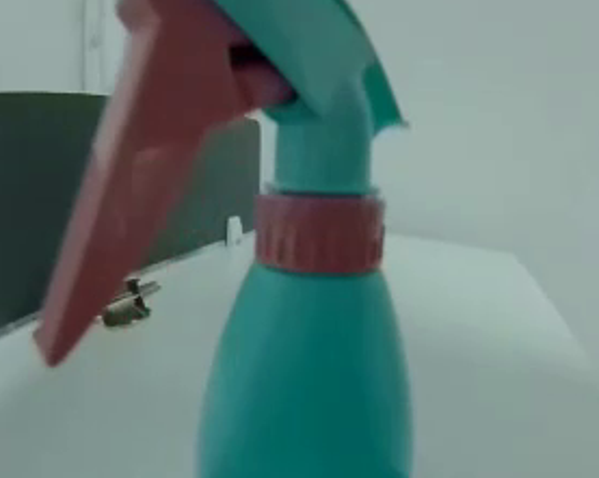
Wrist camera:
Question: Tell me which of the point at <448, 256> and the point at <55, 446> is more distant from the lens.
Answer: point at <448, 256>

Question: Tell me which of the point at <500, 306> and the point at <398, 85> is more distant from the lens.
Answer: point at <398, 85>

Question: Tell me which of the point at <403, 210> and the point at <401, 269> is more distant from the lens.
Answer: point at <403, 210>

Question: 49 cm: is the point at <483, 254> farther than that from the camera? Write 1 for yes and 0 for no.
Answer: 1

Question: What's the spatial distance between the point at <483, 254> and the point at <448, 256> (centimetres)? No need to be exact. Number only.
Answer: 11

